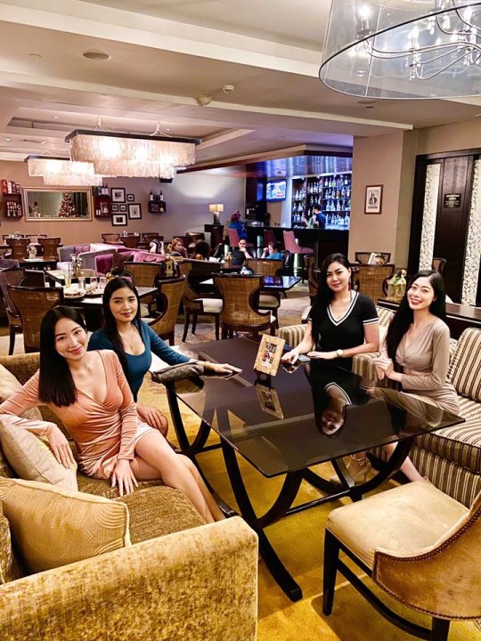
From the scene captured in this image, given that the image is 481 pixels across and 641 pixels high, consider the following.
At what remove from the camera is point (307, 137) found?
27.8ft

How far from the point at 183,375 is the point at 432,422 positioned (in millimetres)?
1222

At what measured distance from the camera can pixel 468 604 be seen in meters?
1.43

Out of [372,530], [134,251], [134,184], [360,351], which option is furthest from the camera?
[134,184]

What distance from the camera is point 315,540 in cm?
226

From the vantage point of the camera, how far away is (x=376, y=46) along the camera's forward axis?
2.40 m

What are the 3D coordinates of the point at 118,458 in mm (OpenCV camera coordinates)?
(-515, 583, 2006)

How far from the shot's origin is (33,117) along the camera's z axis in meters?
7.95

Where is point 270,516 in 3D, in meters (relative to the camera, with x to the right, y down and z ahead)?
(0.13, 0.83, 2.03)

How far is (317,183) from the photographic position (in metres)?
12.7

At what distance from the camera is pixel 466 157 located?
22.1ft

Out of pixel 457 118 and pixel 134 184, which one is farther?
pixel 134 184

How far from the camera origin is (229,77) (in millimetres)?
4410

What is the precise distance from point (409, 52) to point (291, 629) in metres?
2.66

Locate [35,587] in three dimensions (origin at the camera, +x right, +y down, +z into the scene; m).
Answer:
(-0.45, 0.58, 1.04)

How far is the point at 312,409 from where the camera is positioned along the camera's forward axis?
2.13 m

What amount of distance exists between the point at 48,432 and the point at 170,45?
3.14 metres

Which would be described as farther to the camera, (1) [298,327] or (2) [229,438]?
(1) [298,327]

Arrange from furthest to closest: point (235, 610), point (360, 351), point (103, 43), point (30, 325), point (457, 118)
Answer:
point (457, 118), point (30, 325), point (103, 43), point (360, 351), point (235, 610)

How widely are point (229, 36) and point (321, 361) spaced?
287 cm

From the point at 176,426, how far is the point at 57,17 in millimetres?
2892

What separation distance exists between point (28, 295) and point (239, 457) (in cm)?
250

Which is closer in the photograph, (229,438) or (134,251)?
(229,438)
